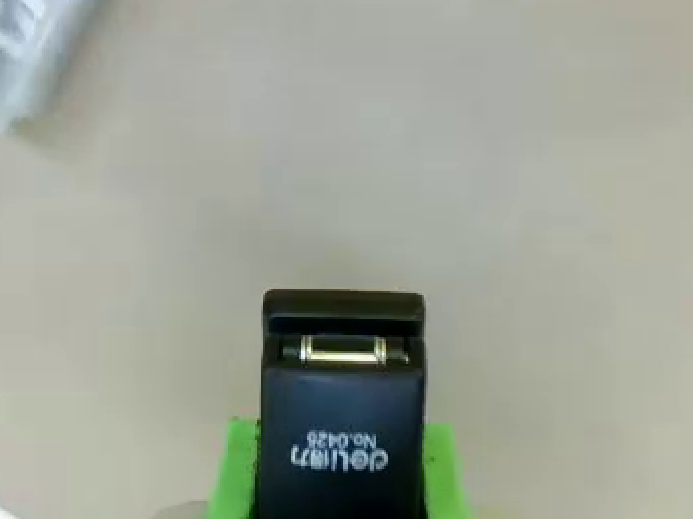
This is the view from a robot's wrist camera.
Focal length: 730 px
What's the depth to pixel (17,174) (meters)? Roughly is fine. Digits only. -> 0.34
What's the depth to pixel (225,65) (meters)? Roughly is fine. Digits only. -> 0.34
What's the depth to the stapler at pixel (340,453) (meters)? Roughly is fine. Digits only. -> 0.11
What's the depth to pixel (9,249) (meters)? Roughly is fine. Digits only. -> 0.34
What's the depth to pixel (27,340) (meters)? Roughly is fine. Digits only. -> 0.35
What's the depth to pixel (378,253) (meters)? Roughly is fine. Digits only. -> 0.36
